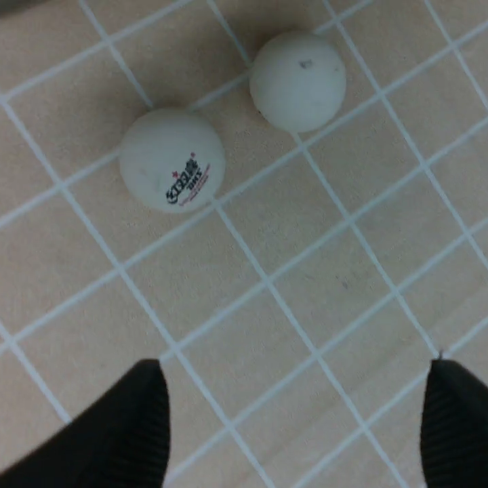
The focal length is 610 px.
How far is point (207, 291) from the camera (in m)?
0.258
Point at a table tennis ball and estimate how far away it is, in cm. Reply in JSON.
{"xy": [299, 70], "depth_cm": 23.6}
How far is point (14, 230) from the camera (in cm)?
23.8
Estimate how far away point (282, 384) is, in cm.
26.5
